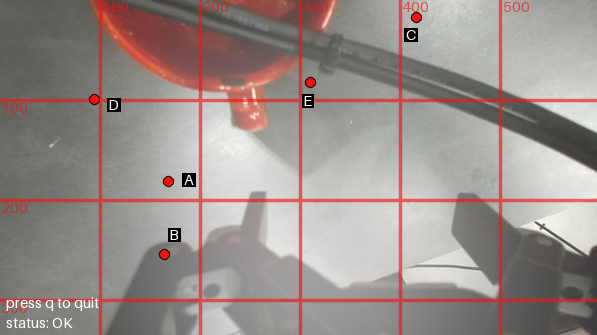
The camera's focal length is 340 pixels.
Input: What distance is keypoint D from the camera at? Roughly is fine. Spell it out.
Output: Twenty-one centimetres
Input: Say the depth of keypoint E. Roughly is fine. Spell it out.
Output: Twenty-one centimetres
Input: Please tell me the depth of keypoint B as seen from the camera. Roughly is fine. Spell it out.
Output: Ten centimetres
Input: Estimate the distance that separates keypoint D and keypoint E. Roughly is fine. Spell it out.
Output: Thirteen centimetres
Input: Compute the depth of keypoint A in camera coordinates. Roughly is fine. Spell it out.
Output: Twenty-three centimetres
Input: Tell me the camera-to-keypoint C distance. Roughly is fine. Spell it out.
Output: Twenty centimetres
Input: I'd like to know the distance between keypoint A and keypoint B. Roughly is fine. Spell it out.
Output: Fourteen centimetres
